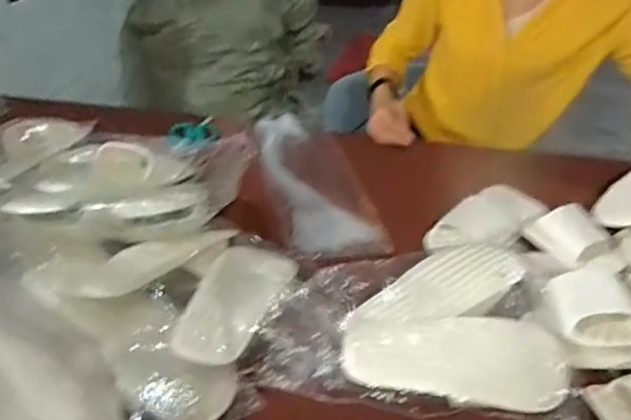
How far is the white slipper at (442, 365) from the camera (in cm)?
59.7
